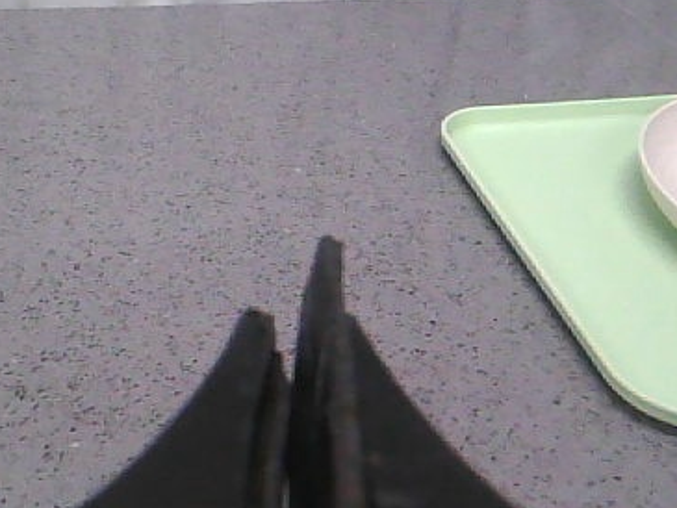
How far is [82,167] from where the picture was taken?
1.656 feet

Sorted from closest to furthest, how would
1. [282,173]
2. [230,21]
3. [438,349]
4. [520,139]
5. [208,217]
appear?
[438,349] → [208,217] → [282,173] → [520,139] → [230,21]

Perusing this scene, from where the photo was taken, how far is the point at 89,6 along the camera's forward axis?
27.91 inches

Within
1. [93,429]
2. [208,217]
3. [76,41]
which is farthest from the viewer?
[76,41]

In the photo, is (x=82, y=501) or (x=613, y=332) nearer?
(x=82, y=501)

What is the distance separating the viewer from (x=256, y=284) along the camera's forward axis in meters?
0.427

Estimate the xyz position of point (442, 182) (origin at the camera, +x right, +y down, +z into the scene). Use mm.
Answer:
(58, -40, 512)

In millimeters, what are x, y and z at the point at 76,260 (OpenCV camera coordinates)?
(-125, 3, 434)

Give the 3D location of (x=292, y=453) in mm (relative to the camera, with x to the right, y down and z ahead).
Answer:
(-6, 24, 115)

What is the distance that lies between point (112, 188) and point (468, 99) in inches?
9.82

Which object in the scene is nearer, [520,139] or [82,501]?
[82,501]

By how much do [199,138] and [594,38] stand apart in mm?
345

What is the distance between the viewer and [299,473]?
109mm

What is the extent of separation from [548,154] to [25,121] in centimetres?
31.6

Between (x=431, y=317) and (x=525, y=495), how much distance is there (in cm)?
9.9

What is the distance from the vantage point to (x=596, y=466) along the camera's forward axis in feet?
1.151

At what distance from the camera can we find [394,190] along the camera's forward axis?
0.504 meters

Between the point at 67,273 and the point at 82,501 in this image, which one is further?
the point at 67,273

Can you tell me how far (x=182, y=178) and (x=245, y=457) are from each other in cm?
42.9

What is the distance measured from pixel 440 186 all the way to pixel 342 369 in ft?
1.359

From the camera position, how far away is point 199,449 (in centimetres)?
8.5

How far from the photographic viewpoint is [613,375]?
374 mm

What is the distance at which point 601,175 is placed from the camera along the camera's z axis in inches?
20.66
